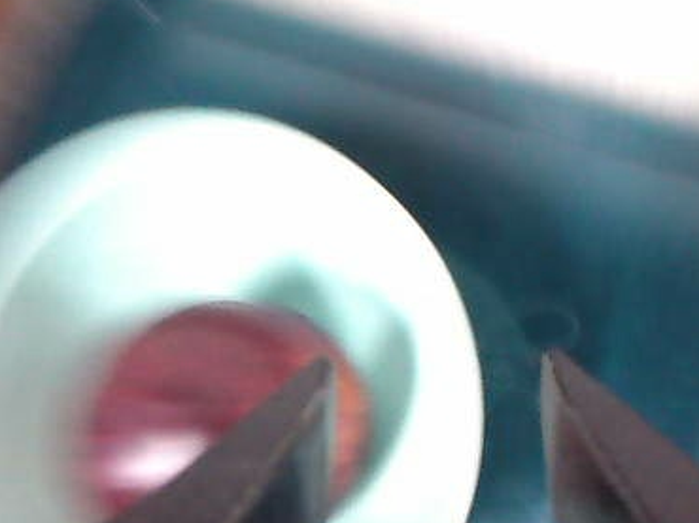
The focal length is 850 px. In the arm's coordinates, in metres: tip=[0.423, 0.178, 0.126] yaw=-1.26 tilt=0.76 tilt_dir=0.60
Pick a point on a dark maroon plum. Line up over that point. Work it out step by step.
Dark maroon plum: at (182, 408)
Where the gripper would land: (533, 425)
Error right in the image ~ -0.075 m
Error up in the image ~ 0.002 m
Image right, in the arm's axes = (cos(yaw), sin(yaw)) = (cos(-1.26), sin(-1.26)) = (0.306, -0.952)
Image up, in the arm's axes = (-sin(yaw), cos(yaw)) = (0.952, 0.306)
Move = error right * image right + error up * image up = -0.075 * (0.306, -0.952) + 0.002 * (0.952, 0.306) = (-0.021, 0.072) m
Goal = tip + move = (0.423, 0.178) + (-0.021, 0.072) = (0.402, 0.250) m
Length of the move = sqrt((-0.021)**2 + 0.072**2) = 0.075 m
Already lined up (within 0.02 m)? 0.075 >= 0.02, so no
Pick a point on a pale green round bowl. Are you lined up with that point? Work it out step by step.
Pale green round bowl: at (63, 297)
Where the gripper would land: (533, 425)
Error right in the image ~ -0.108 m
Error up in the image ~ 0.029 m
Image right, in the arm's axes = (cos(yaw), sin(yaw)) = (cos(-1.26), sin(-1.26)) = (0.306, -0.952)
Image up, in the arm's axes = (-sin(yaw), cos(yaw)) = (0.952, 0.306)
Move = error right * image right + error up * image up = -0.108 * (0.306, -0.952) + 0.029 * (0.952, 0.306) = (-0.005, 0.112) m
Goal = tip + move = (0.423, 0.178) + (-0.005, 0.112) = (0.418, 0.290) m
Length of the move = sqrt((-0.005)**2 + 0.112**2) = 0.112 m
Lined up (within 0.02 m)? 0.112 >= 0.02, so no
